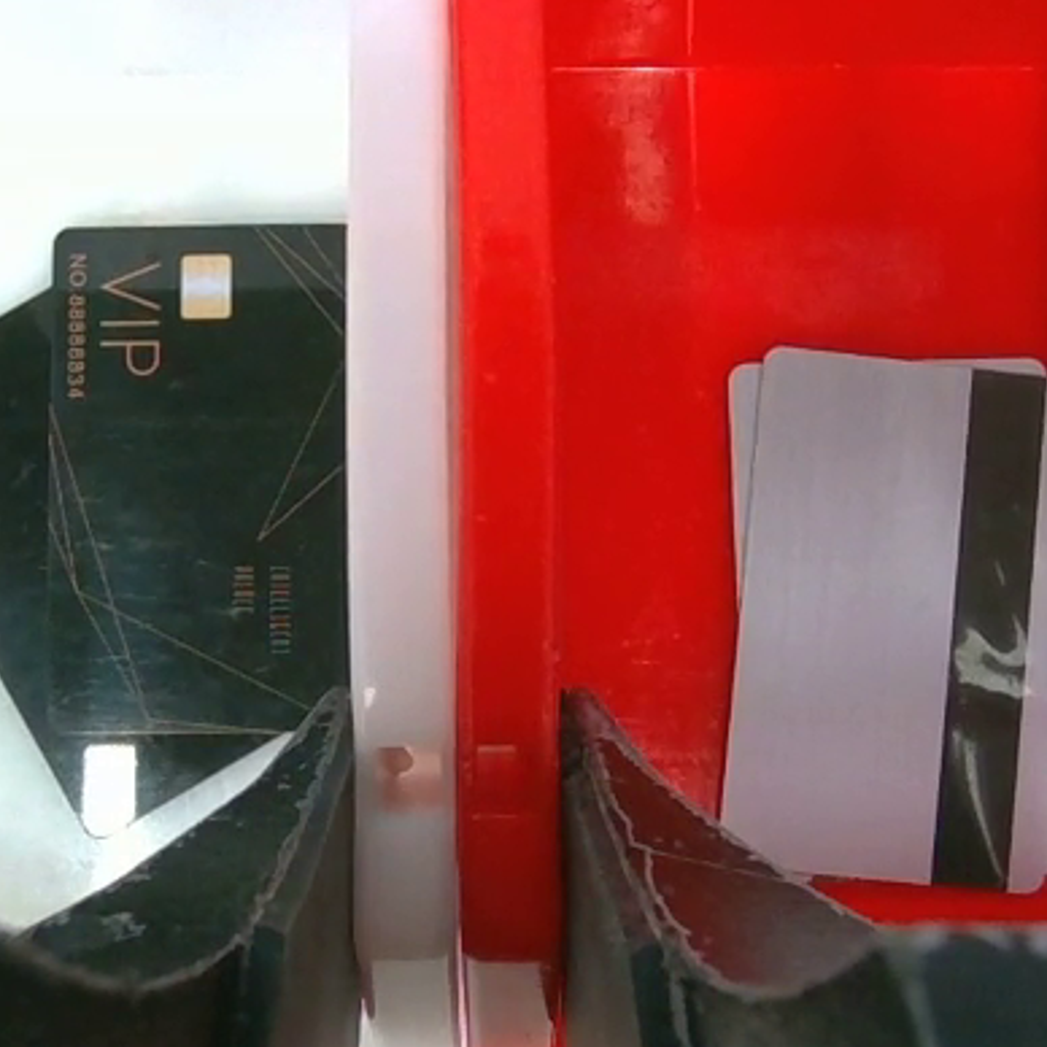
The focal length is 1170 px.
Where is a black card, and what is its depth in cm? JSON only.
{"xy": [198, 311], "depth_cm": 19.6}
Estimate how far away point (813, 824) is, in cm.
18.4
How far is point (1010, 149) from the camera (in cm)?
19.5
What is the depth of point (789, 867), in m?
0.183
